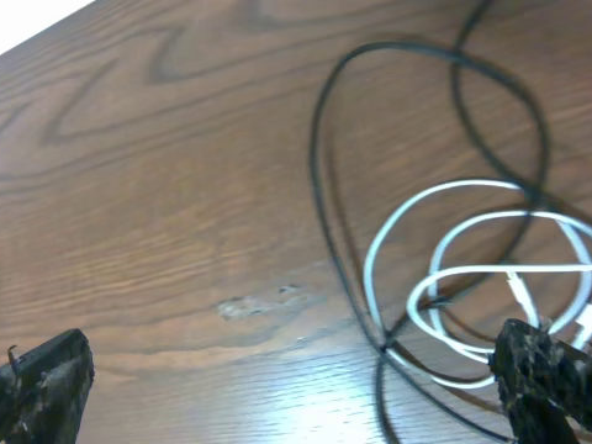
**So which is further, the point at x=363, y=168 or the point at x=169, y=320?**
point at x=169, y=320

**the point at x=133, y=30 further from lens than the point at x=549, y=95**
yes

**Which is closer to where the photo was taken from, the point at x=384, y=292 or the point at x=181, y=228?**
point at x=384, y=292

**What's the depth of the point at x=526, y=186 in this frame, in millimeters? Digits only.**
258

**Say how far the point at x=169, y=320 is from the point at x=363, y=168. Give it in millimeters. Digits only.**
207

